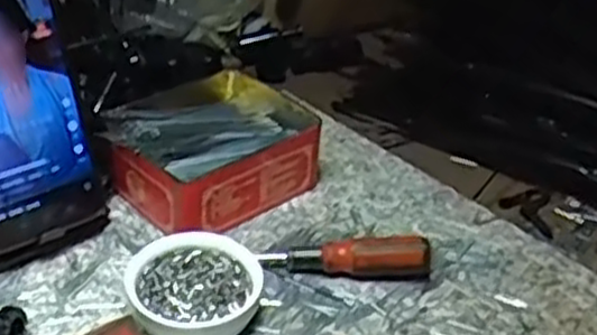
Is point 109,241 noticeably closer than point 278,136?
Yes

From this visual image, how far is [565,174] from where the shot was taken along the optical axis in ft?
2.067

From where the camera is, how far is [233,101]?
0.634 m

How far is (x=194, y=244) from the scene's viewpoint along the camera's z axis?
48.9 cm

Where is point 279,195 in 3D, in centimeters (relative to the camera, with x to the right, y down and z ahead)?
(-1.2, 1.8, 56.4)

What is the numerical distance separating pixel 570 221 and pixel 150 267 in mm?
312

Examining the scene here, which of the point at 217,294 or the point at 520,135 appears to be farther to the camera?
the point at 520,135

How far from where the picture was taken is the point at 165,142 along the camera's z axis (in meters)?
0.551

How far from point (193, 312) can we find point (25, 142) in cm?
13.9

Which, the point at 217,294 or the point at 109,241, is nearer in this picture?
the point at 217,294

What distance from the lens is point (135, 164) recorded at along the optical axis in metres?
0.527

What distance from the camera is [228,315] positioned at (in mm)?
451

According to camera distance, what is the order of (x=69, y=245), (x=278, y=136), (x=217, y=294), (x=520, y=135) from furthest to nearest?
(x=520, y=135), (x=278, y=136), (x=69, y=245), (x=217, y=294)

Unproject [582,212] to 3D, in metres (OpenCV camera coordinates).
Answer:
(0.203, 0.032, 0.630)

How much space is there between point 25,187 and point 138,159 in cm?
7.2

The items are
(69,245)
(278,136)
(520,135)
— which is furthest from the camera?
(520,135)

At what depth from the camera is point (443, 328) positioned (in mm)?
484

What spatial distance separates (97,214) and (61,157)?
43 millimetres

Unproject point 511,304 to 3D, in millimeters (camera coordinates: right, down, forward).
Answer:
(121, 78, 504)

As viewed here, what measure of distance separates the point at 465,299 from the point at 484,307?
0.011 meters

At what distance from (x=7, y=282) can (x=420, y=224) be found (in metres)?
0.260

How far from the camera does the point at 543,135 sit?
0.650 meters

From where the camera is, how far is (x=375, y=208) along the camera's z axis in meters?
0.578
